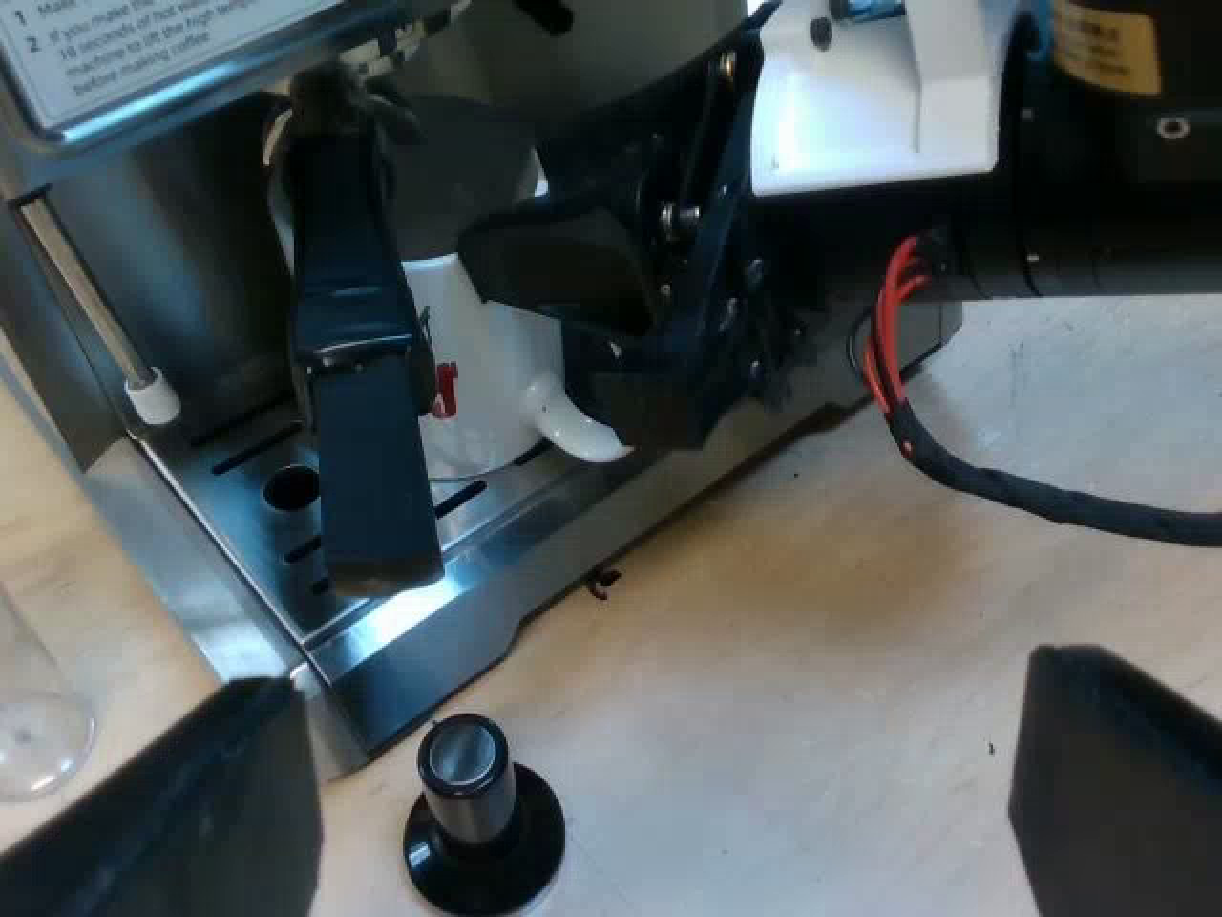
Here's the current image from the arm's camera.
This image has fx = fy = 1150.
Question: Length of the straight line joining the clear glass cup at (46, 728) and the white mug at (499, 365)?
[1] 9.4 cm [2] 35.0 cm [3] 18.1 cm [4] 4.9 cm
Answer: 3

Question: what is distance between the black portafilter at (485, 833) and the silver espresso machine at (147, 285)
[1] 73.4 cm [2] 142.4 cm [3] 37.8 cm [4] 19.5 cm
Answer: 4

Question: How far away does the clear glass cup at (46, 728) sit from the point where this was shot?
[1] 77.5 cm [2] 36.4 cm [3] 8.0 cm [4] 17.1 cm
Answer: 2

